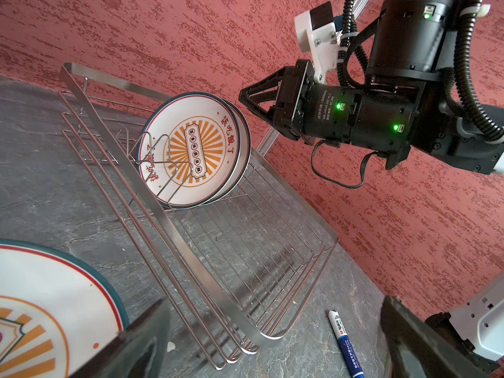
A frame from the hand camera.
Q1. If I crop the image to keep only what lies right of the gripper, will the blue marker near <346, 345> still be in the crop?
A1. yes

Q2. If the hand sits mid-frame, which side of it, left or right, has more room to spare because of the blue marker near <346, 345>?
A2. left

